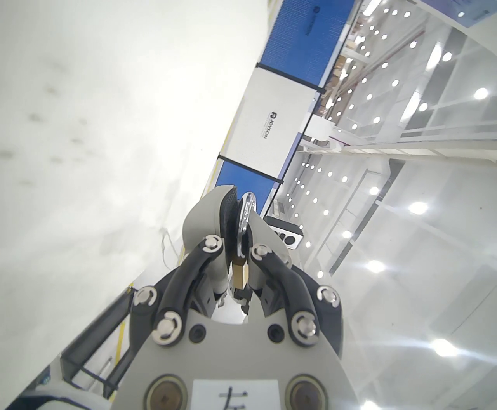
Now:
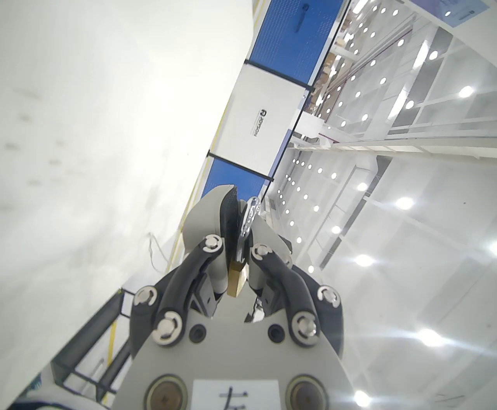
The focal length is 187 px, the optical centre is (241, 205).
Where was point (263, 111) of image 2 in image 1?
[273, 113]
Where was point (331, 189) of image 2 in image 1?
[341, 193]
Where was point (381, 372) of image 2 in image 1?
[391, 382]
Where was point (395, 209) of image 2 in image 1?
[408, 214]
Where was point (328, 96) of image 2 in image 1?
[339, 99]
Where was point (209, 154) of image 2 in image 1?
[219, 156]
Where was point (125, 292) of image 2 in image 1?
[135, 291]
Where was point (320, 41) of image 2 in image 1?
[331, 44]
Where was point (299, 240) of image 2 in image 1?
[308, 245]
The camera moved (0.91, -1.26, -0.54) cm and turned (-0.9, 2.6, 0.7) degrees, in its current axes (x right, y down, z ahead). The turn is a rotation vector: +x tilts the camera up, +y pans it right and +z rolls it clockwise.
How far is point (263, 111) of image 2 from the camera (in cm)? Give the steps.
Same point in image 1: (273, 113)
Lens distortion: small
Corrected for the turn = (273, 113) rotated by (0.9, -2.6, -0.7) degrees = (263, 110)
Disparity in y = 110 − 111 = -1 px, too small to triangulate
Depth ≈ 269.8 cm
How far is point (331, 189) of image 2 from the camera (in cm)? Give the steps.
Same point in image 1: (341, 193)
Lens distortion: small
Corrected for the turn = (341, 193) rotated by (0.9, -2.6, -0.7) degrees = (330, 189)
Disparity in x = 330 − 331 = -1 px, too small to triangulate
Depth ≈ 1101.6 cm
